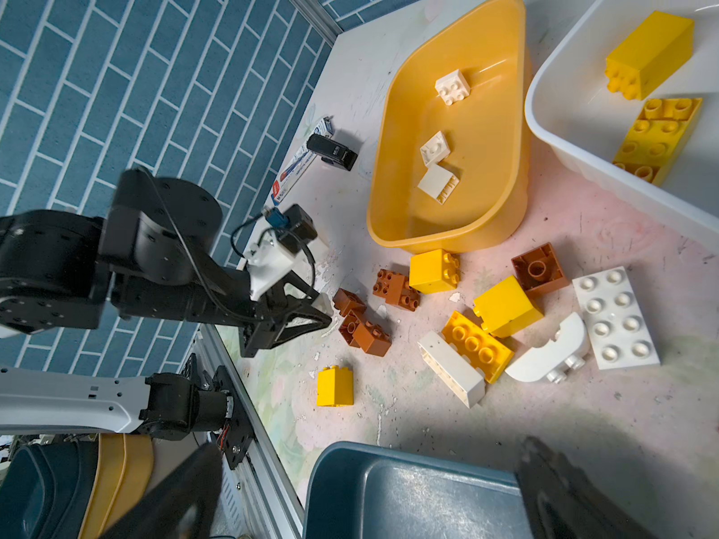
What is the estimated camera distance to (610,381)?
20.9 centimetres

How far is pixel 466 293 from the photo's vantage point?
1.003 feet

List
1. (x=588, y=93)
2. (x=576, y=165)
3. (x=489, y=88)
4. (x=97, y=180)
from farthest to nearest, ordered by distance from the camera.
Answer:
(x=97, y=180) > (x=489, y=88) > (x=588, y=93) > (x=576, y=165)

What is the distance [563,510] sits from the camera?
2.73 inches

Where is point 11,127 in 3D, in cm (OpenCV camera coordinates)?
(-57.4, -21.9, 52.1)

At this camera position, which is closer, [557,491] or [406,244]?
[557,491]

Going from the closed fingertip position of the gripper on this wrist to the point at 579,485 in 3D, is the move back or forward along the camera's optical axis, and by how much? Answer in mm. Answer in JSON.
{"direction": "back", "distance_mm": 21}

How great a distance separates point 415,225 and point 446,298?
0.100 m

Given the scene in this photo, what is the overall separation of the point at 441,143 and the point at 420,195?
0.203ft

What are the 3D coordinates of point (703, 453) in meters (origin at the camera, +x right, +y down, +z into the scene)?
(0.202, 0.101, 0.170)

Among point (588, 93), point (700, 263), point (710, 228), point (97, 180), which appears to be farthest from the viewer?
point (97, 180)

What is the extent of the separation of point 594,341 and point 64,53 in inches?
32.61

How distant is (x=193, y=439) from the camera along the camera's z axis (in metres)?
0.621

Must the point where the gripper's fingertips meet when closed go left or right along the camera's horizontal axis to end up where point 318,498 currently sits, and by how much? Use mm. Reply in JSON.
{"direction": "left", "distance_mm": 40}

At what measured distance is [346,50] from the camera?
67.2cm

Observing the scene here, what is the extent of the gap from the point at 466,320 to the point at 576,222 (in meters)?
0.121

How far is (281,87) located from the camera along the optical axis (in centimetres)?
74.0

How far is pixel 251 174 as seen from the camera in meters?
0.758

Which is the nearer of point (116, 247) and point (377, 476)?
point (116, 247)

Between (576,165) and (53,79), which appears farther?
(53,79)

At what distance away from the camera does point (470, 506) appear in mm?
241

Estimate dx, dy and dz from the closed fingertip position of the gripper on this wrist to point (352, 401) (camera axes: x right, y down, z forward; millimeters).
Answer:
(-9, 96, 271)

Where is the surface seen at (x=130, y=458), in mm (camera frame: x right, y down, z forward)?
(-519, 402, 682)

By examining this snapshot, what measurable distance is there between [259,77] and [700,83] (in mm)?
733

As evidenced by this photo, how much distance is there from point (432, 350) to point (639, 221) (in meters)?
0.184

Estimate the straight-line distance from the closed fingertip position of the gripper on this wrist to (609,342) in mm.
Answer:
201

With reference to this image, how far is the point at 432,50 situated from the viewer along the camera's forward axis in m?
0.368
